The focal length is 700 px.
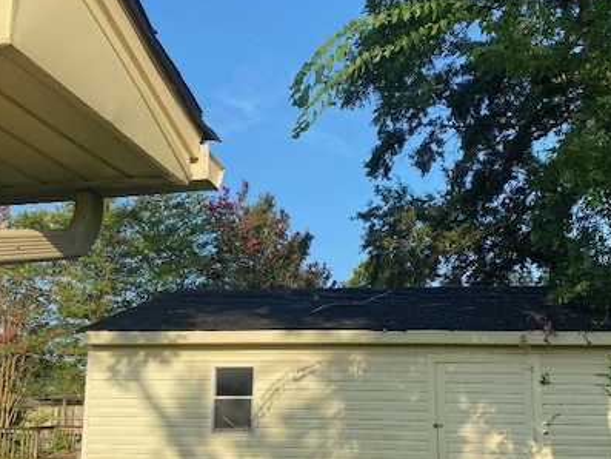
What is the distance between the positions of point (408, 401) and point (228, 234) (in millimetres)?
12585

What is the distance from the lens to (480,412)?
30.0 feet

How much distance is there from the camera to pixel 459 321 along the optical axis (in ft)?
31.8

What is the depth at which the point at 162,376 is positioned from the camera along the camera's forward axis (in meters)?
9.82

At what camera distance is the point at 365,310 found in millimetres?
10799

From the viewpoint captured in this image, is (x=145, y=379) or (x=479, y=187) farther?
(x=479, y=187)

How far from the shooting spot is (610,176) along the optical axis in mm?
5976

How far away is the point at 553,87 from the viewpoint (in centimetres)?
1244

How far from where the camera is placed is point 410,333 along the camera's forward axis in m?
9.38

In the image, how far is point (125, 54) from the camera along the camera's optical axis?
2.40m

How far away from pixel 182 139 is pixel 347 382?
7.27 meters

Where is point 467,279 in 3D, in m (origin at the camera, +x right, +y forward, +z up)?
(3.58, 15.46, -1.12)

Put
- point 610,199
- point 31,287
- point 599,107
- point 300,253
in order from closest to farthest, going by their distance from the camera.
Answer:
1. point 599,107
2. point 610,199
3. point 31,287
4. point 300,253

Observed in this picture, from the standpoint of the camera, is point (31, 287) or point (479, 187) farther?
point (31, 287)

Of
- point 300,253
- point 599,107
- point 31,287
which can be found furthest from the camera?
point 300,253

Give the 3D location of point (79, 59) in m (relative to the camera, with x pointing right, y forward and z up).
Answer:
(-0.66, 2.09, 0.49)

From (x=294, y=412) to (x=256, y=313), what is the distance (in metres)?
1.85

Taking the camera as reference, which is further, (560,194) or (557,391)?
(560,194)

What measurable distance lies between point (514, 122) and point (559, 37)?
7.94 meters

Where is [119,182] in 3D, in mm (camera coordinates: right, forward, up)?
(-732, 2773, 182)

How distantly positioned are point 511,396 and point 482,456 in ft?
2.89

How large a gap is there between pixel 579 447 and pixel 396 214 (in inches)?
306

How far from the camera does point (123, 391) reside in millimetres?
9816
